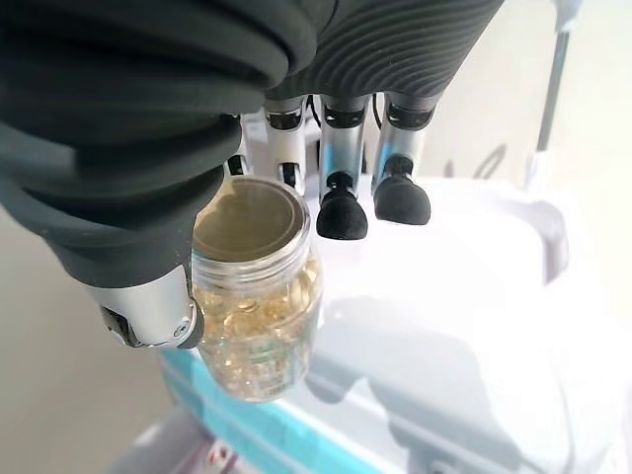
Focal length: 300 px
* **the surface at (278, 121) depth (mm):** 132
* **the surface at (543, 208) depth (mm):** 525
